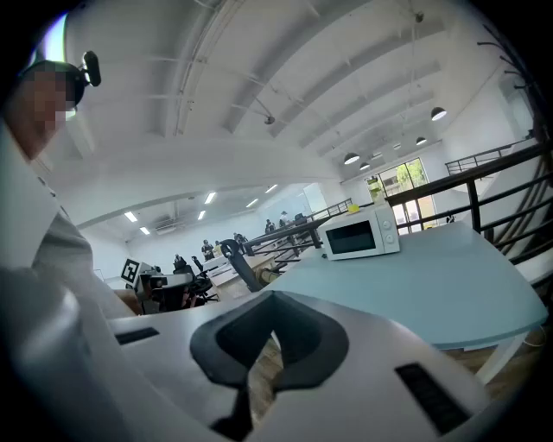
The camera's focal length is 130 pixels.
Less than 4 m from the camera: is that where the spot at pixel column 237, row 160 is? Yes
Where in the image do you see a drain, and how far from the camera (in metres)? No drain in view
Where in the image can you see a microwave? column 360, row 235
Give me the depth of the spot at pixel column 257, row 156. 3.1 m
